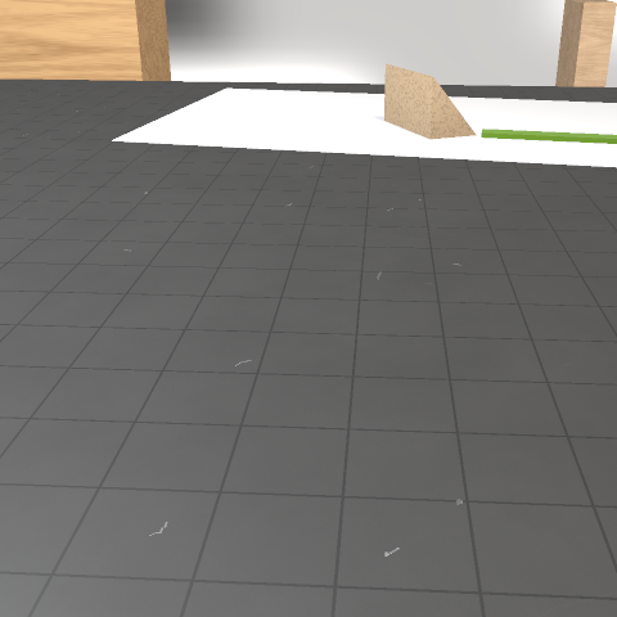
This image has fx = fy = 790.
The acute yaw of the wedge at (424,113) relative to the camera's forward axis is 20 degrees.
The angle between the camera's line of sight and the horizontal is 24 degrees.
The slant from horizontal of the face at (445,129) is 90 degrees.
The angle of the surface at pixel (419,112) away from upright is 0 degrees.
